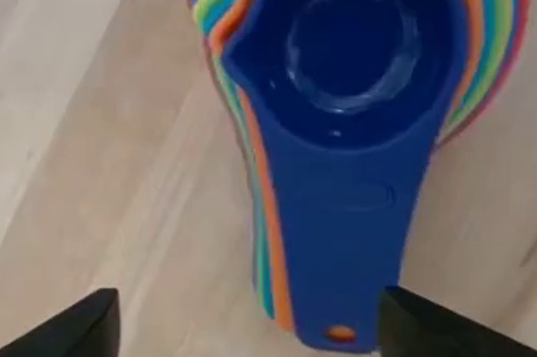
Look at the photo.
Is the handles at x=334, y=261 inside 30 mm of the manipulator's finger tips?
no
